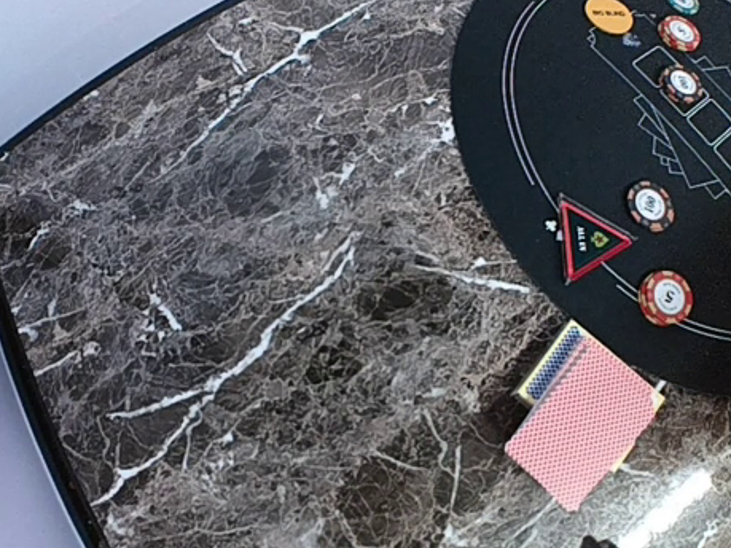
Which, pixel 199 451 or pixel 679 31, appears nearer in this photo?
pixel 199 451

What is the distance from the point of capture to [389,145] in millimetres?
427

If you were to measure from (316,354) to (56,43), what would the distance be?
37.8cm

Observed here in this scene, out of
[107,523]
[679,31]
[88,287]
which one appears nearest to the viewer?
[107,523]

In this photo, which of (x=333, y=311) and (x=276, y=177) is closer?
(x=333, y=311)

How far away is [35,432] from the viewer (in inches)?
16.10

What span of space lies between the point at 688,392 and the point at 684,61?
0.309 m

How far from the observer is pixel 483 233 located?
40.1cm

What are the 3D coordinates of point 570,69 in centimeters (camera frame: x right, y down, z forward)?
(18.3, -18.1, 43.9)

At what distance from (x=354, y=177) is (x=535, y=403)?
21.6cm

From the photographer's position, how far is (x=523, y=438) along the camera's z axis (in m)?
0.324

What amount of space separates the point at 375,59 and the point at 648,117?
0.245 meters

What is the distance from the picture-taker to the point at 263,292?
0.399m

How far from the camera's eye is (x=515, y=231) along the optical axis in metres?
0.397

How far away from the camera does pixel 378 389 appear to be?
1.223 feet

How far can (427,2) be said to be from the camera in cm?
47.2

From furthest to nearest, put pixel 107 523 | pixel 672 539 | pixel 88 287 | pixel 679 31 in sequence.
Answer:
pixel 679 31
pixel 88 287
pixel 107 523
pixel 672 539

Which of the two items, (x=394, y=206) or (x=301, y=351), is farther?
(x=394, y=206)

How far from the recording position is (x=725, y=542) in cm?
31.7

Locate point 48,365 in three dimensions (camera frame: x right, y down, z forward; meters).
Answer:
(-0.260, 0.074, 0.392)

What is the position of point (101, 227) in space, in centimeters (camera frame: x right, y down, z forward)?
(-22.3, -4.1, 42.5)

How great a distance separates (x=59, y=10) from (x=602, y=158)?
48.8cm

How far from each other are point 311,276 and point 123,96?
0.262 m
